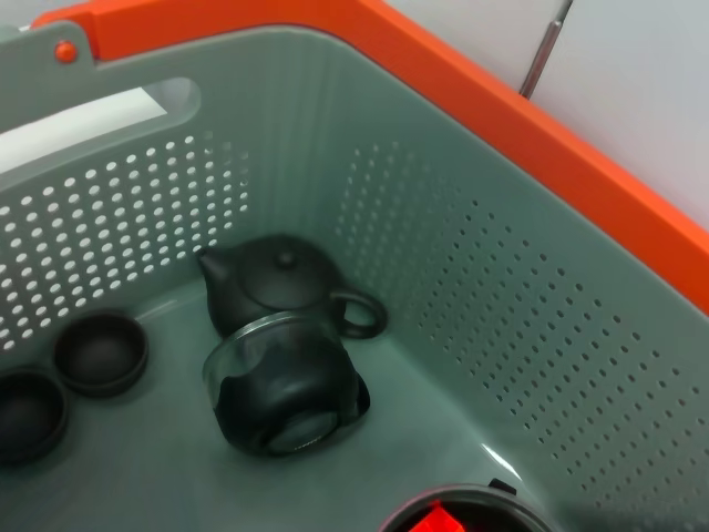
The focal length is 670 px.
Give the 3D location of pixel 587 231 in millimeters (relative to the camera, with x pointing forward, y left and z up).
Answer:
(275, -92, 15)

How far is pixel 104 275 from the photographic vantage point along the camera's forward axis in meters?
0.363

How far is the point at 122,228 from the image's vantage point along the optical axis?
1.151 ft

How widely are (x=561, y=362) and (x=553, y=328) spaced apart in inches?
0.70

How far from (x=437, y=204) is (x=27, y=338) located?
0.222 metres

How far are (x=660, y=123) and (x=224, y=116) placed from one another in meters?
0.204

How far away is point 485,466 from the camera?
1.254 ft

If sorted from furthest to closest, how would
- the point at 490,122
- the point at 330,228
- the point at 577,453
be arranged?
the point at 330,228 > the point at 577,453 > the point at 490,122

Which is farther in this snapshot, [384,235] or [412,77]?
[384,235]

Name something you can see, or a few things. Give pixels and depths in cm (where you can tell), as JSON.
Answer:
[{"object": "black teapot", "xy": [278, 288], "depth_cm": 36.9}, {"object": "tipped glass cup", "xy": [283, 382]}]

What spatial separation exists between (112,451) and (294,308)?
0.119m

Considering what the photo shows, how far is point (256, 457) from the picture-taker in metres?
0.363

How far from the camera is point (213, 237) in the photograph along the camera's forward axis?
39.7cm

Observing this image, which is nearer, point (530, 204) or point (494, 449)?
point (530, 204)

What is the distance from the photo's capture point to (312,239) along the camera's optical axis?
0.415 meters

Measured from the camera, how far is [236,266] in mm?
379

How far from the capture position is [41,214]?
31.6 centimetres

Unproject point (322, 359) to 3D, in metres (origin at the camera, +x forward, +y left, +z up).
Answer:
(0.331, 0.019, -0.045)
